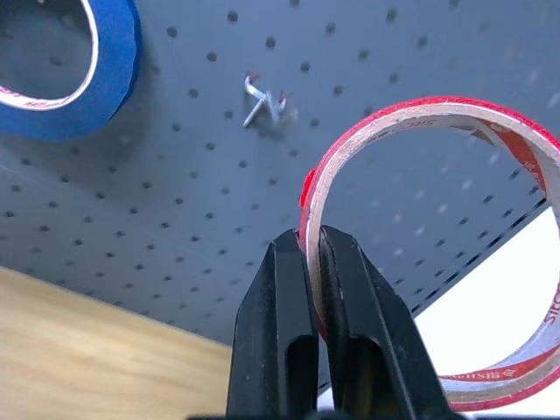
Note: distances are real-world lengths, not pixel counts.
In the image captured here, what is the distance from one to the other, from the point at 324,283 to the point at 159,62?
0.167 metres

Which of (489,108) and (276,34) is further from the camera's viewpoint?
(276,34)

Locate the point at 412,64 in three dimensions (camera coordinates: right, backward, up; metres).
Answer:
(0.081, -0.205, 0.088)

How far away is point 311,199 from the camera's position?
89 millimetres

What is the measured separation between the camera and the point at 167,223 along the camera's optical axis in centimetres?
25.6

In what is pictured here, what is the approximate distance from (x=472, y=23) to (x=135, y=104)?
20.2cm

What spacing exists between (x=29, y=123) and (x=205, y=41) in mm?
108

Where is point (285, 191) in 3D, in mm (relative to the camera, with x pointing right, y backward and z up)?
(6, -246, 14)

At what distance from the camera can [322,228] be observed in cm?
9.1

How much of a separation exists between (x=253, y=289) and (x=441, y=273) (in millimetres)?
280

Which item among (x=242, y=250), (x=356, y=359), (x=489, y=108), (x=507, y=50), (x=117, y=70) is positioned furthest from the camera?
(x=242, y=250)

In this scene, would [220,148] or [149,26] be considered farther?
[220,148]

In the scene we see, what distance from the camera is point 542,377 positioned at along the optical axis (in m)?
0.086

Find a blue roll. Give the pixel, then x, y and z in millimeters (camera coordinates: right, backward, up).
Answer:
(52, 70), at (-125, -188, 79)

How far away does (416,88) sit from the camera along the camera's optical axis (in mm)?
213

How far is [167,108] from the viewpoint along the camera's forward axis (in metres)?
0.207

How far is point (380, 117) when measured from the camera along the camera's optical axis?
0.092 m

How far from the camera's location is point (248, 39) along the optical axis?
191 mm
